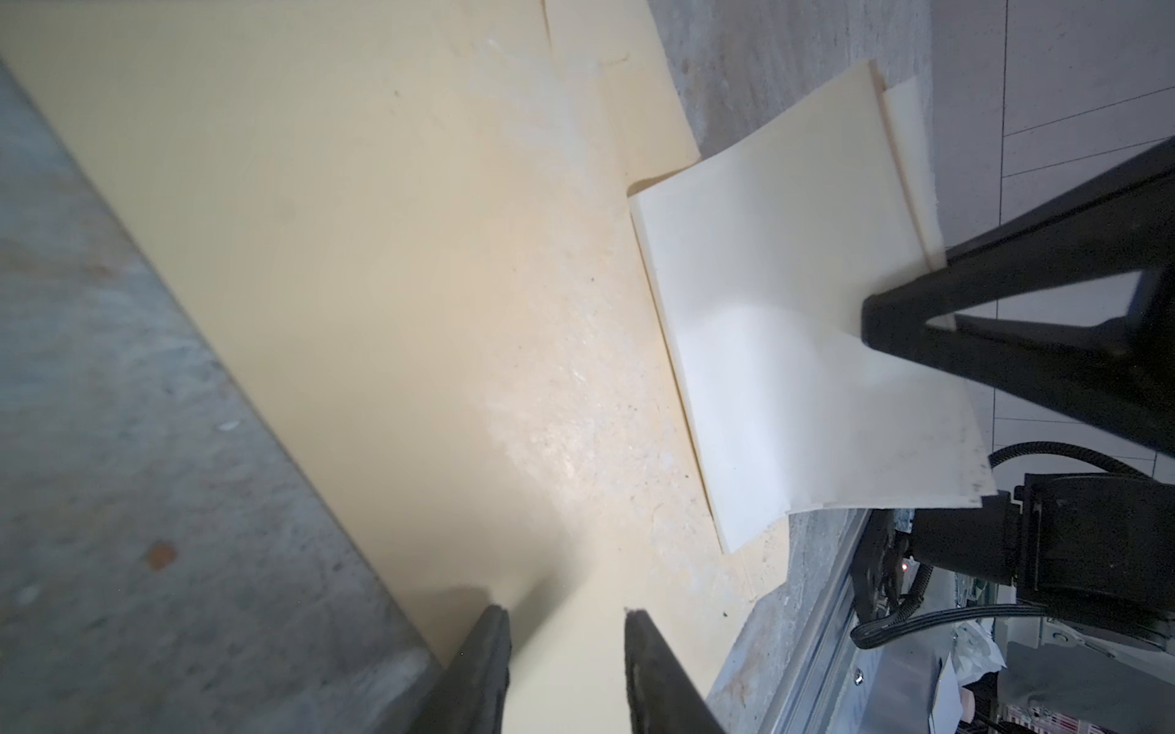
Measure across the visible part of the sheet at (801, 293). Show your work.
Physical size ≈ 13.0 cm
Edge pixels: (767, 124), (845, 506)
Apparent size = √((845 − 767)² + (506 − 124)²) = 390 px
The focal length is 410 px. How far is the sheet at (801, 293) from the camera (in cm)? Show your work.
Depth = focal length × physical size / apparent size = 410 × 13.0 / 390 = 13.7 cm
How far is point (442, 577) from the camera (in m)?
0.088
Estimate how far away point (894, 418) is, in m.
0.139
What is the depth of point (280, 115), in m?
0.067
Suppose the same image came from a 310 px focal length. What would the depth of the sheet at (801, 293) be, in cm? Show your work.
Depth = focal length × physical size / apparent size = 310 × 13.0 / 390 = 10.3 cm
